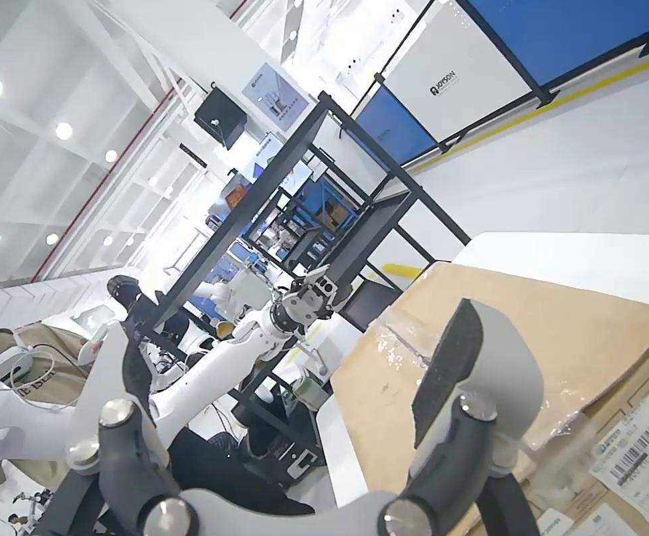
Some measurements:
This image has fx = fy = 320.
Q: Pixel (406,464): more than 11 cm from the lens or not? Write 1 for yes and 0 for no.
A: 1
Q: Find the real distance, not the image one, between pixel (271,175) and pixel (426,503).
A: 87.0 cm.
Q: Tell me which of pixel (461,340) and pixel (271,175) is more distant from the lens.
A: Pixel (271,175).
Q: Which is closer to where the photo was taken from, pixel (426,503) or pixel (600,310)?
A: Pixel (426,503).
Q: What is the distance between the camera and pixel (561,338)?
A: 23.5 cm.
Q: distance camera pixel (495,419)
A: 7.0 cm.
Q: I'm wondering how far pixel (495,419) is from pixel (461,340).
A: 2.2 cm.
